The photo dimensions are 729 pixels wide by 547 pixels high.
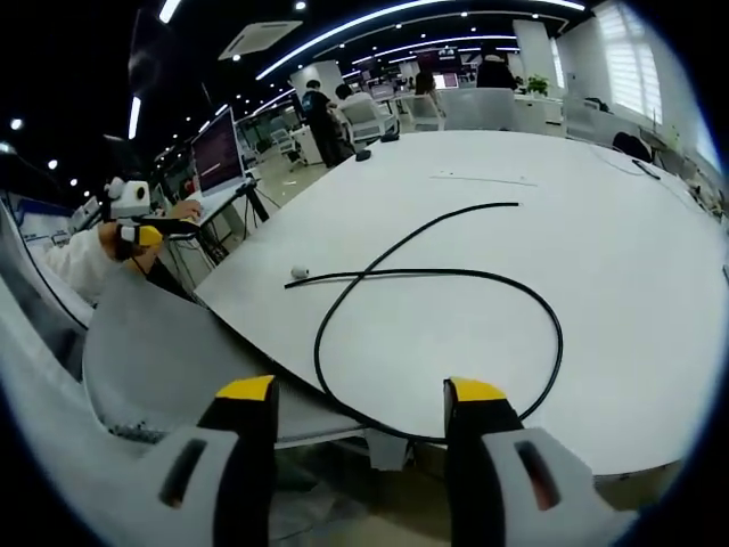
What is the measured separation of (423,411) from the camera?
21.2cm

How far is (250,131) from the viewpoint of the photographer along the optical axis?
4.588 m

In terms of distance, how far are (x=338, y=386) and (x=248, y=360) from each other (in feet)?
0.603

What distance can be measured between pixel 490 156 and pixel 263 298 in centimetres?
74.6

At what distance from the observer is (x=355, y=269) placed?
40.7 centimetres

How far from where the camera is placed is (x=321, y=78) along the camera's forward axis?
4457 mm

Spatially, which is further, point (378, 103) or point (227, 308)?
point (378, 103)

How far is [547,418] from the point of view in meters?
0.155

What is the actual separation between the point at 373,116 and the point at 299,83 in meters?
3.982

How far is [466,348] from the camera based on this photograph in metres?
0.249

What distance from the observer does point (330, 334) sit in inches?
12.68

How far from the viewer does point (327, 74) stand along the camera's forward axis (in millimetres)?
4461

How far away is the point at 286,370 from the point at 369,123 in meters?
2.894

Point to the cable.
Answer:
(445, 271)

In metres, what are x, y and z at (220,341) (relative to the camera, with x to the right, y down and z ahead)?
(-0.257, 0.116, 0.359)

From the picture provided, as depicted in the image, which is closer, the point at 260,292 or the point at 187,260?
the point at 260,292

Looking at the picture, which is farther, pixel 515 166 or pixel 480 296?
pixel 515 166

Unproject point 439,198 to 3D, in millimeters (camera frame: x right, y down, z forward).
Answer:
(164, -172, 502)
